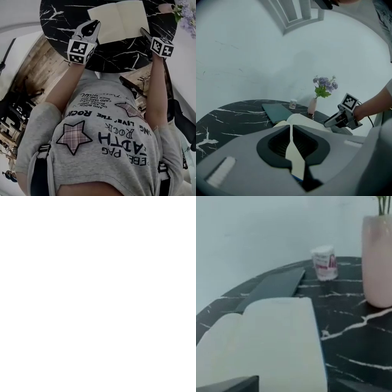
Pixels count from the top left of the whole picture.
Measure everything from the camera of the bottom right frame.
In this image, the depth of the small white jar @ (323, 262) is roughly 281mm.
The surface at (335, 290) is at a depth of 253mm.
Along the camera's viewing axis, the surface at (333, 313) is 194mm out.
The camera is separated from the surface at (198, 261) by 511mm.
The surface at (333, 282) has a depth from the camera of 284mm.
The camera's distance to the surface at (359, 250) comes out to 391mm.
